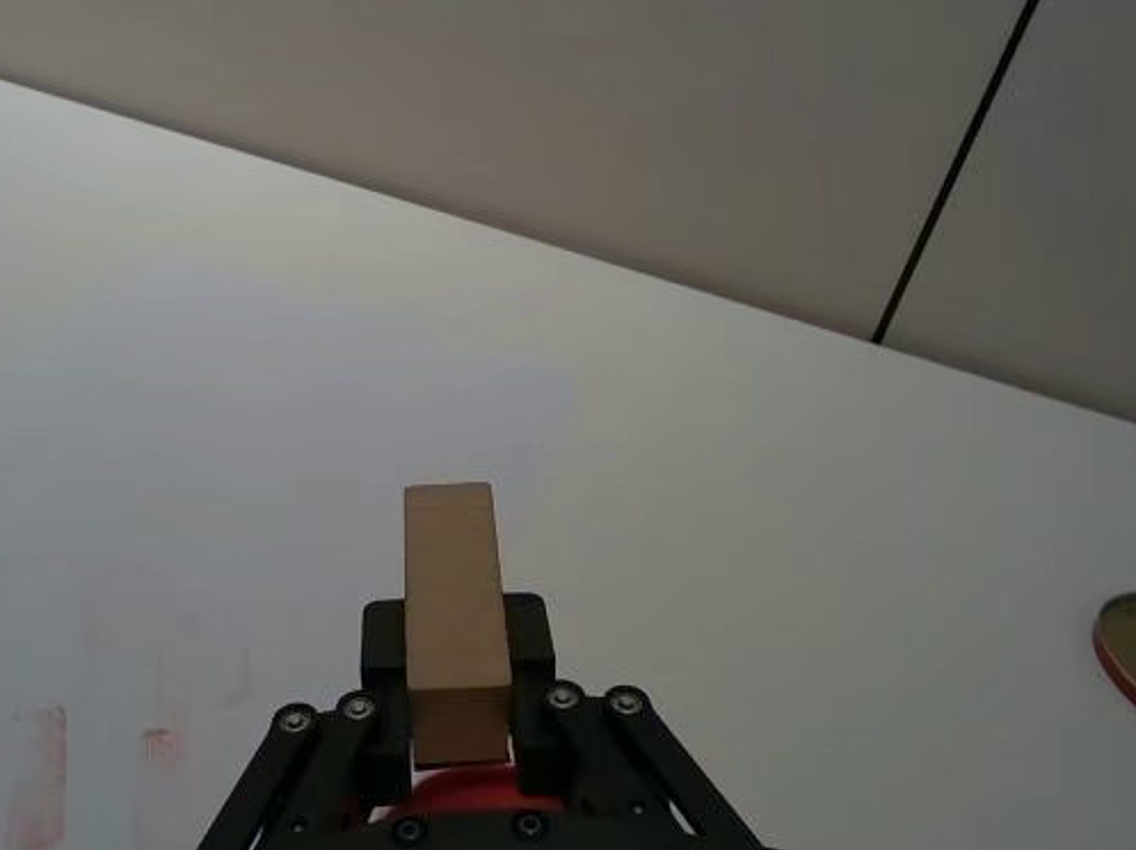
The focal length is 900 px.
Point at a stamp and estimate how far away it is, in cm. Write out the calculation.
Position in the image: (456, 611)
Edge pixels: (448, 485), (464, 766)
Apparent size = sqrt((464 - 448)**2 + (766 - 485)**2) = 281 px
True size ~ 5.1 cm
Depth = focal length * true size / apparent size = 900 * 5.1 / 281 = 16.3 cm
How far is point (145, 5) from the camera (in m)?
0.554
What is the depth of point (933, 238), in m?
0.437
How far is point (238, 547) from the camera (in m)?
0.293
